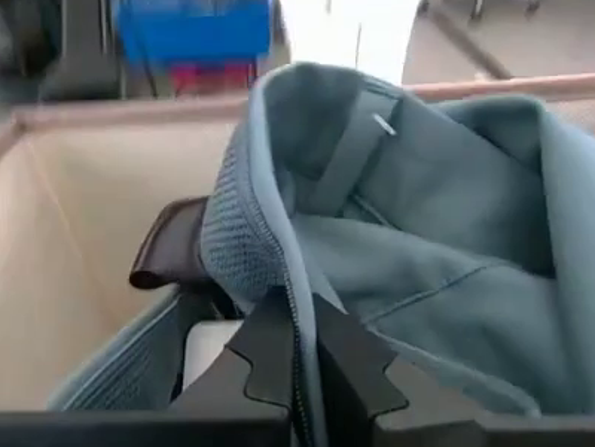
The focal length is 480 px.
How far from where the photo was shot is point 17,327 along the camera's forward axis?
21.5cm

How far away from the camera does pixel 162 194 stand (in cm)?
24.9

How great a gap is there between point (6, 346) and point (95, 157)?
0.10 metres

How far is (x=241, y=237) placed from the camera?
0.359 ft

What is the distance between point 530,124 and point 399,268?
0.228 feet

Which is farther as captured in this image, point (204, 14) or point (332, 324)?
point (204, 14)

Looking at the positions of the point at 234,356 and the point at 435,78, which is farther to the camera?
the point at 435,78

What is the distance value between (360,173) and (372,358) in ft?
0.33

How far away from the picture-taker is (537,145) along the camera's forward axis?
0.553 ft

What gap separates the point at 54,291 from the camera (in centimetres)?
24.5

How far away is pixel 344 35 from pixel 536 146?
152.6 cm

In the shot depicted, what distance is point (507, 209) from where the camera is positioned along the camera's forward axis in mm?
168

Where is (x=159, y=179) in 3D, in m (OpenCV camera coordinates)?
(-0.071, -0.023, 0.243)

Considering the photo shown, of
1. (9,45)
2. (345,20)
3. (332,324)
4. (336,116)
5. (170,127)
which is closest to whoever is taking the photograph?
(332,324)

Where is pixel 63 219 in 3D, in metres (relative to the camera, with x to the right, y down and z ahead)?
(-0.129, -0.002, 0.254)

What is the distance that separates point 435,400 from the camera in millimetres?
63

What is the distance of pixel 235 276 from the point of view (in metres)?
0.11
